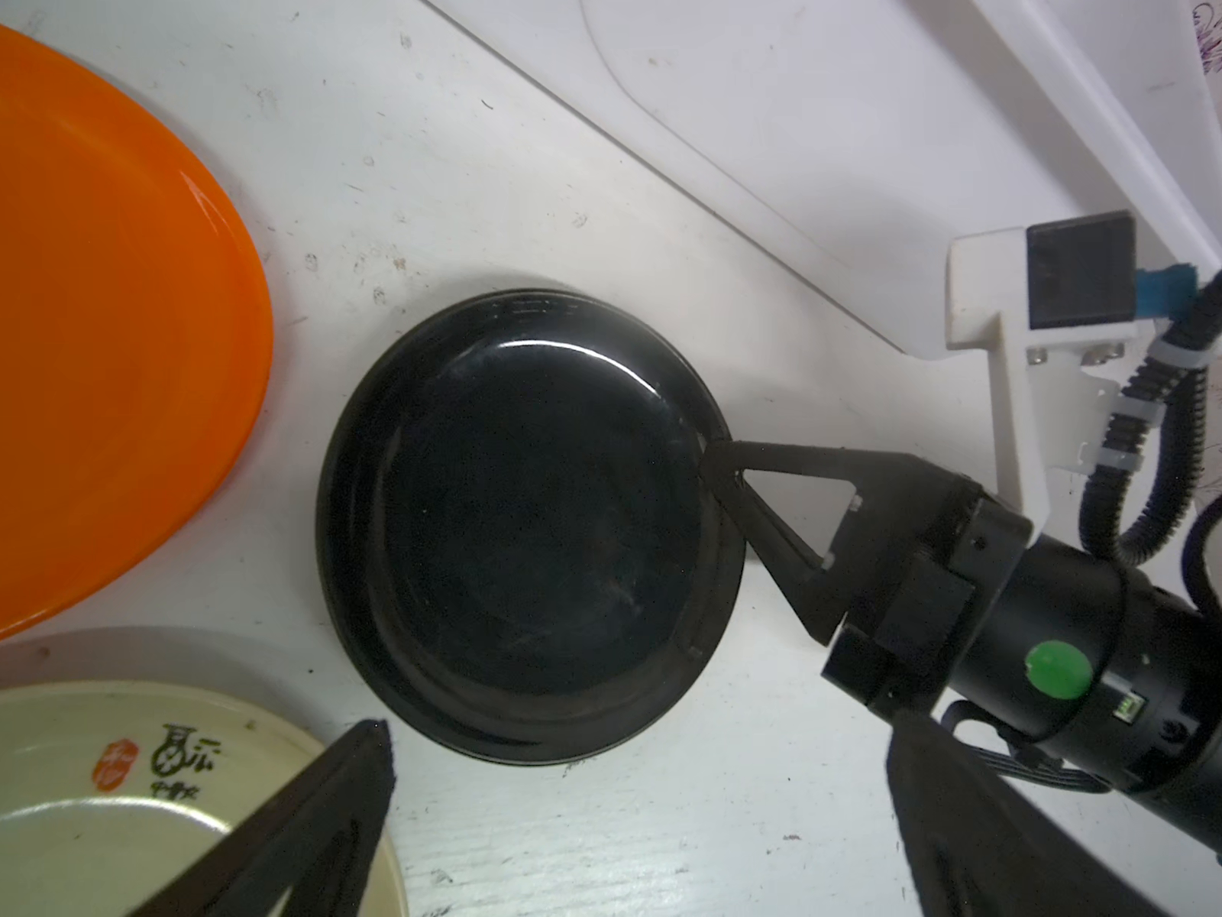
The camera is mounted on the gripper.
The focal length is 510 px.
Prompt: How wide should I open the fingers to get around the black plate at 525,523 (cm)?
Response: 14.0

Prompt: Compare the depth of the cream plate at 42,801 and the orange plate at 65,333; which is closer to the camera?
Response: cream plate

